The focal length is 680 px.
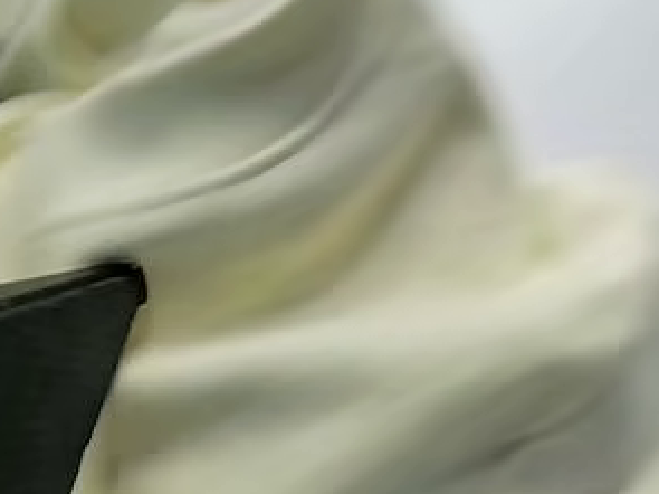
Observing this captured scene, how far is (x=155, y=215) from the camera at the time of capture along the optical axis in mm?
103

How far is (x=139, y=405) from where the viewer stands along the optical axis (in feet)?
0.365

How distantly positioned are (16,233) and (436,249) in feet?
0.210

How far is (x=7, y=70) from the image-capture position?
154 millimetres

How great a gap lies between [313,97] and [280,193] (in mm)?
17

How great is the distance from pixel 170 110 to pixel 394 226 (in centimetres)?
4.0

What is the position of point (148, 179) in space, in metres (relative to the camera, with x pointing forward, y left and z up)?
(0.106, 0.025, 0.010)

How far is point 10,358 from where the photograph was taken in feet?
0.262

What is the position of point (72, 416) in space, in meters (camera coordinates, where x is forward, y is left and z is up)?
(0.091, 0.030, -0.020)

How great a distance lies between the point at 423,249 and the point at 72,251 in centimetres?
5.4

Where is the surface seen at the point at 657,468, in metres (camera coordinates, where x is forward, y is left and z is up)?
(0.145, -0.075, -0.051)

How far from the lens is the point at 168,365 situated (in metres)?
0.111

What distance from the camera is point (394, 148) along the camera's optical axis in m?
0.117

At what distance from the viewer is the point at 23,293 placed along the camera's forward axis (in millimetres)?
85

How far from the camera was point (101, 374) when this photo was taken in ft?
0.316

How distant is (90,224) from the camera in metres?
0.101
